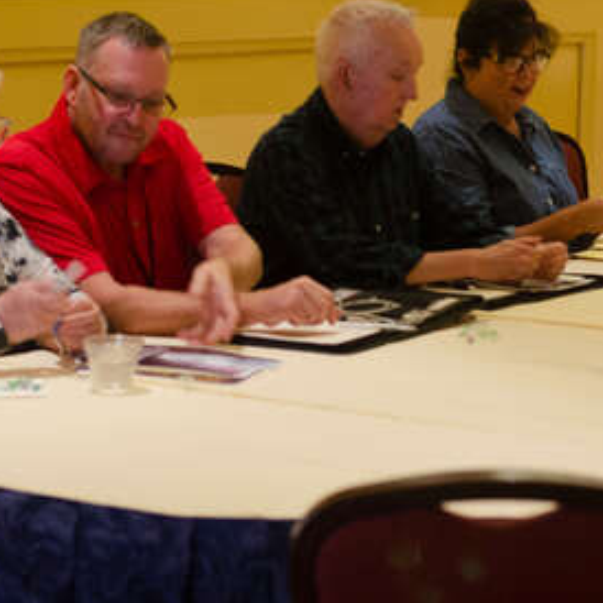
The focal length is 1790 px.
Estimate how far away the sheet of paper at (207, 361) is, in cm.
292.0
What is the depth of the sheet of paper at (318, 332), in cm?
318.8
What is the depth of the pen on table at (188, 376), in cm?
284.6
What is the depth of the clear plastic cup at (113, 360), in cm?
272.9
